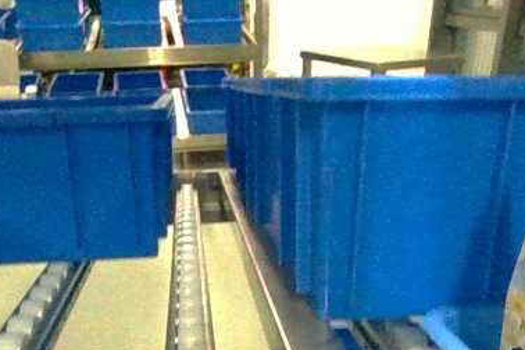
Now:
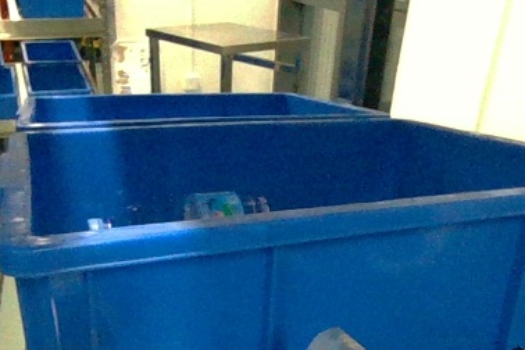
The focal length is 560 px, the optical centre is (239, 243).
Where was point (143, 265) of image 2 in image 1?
[405, 109]
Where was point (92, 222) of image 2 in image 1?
hidden
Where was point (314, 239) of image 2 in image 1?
out of view
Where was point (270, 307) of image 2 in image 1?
[500, 163]
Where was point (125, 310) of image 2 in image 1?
[386, 147]
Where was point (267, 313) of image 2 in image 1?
[497, 169]
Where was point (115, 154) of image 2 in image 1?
hidden
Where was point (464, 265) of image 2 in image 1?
out of view
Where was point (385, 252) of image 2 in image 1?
out of view
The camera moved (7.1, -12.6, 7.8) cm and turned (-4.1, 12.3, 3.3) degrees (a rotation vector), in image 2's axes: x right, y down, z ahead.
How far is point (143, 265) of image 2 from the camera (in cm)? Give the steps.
Same point in image 1: (405, 109)
Lens distortion: small
Corrected for the turn = (405, 109) rotated by (4.1, -12.3, -3.3) degrees = (273, 66)
Shift in y = 66 - 265 = -199 px
Pixels from centre = 66 - 243 = -177 px
Depth = (focal length × move down - pixels from centre × move ahead) / shift = (560 × (-12.6) - (-177) × 7.8) / (-199) = (-7056 - (-1380.6)) / (-199) = -5675.4 / (-199) = 28.5 cm
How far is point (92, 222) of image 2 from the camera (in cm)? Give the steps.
Same point in image 1: hidden, so can't triangulate
Depth by eye ≈ 61.8 cm
